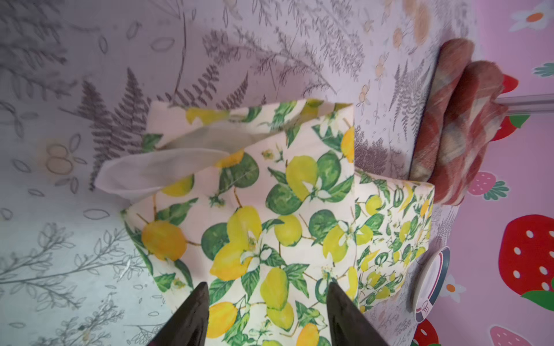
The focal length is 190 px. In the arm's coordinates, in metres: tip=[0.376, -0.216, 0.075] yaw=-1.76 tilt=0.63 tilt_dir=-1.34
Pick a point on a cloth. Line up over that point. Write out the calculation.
Cloth: at (278, 222)
Spot straight below the gripper: (243, 265)
Offset right in the picture ≈ 0.022 m
Offset up in the picture ≈ 0.022 m
Picture right, in the arm's axes = (cos(yaw), sin(yaw)) = (cos(-1.76), sin(-1.76)) = (-0.188, -0.982)
Picture up, in the arm's axes = (-sin(yaw), cos(yaw)) = (0.982, -0.188)
Move = offset right × picture right + offset up × picture up = 0.022 × (-0.188, -0.982) + 0.022 × (0.982, -0.188) = (0.017, -0.026) m
Target = tip + move = (0.376, -0.216) + (0.017, -0.026) = (0.393, -0.242) m
Length of the move = √(0.017² + (-0.026)²) = 0.031 m
Lined up before moving (within 0.02 m)? 0.031 ≥ 0.02, so no
